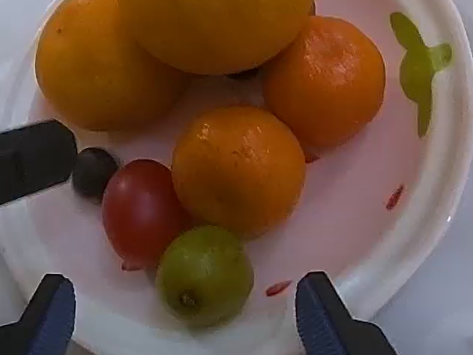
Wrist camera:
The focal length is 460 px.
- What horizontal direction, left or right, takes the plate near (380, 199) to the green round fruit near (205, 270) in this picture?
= left
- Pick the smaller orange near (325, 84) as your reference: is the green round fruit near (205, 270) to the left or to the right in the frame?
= left
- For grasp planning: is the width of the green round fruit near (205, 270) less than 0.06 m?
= yes
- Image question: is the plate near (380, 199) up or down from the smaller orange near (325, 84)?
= down
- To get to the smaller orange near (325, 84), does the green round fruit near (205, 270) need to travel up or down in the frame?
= up
